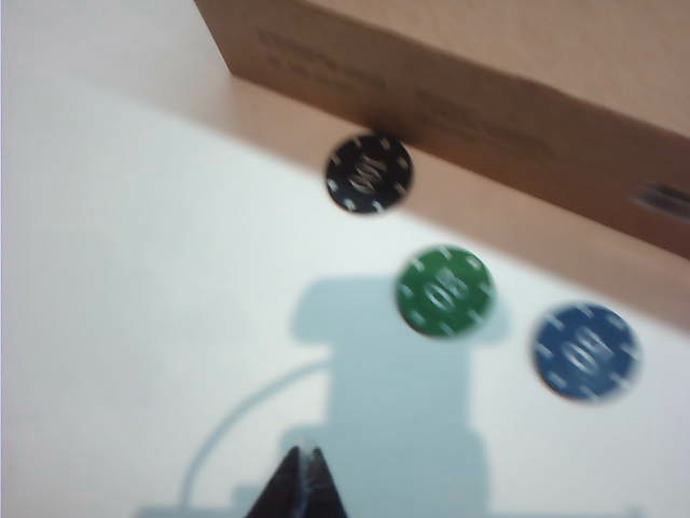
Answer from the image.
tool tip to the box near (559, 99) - 12 centimeters
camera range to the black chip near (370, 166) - 21 centimeters
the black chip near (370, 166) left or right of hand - right
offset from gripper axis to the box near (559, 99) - 7 centimeters right, then 5 centimeters up
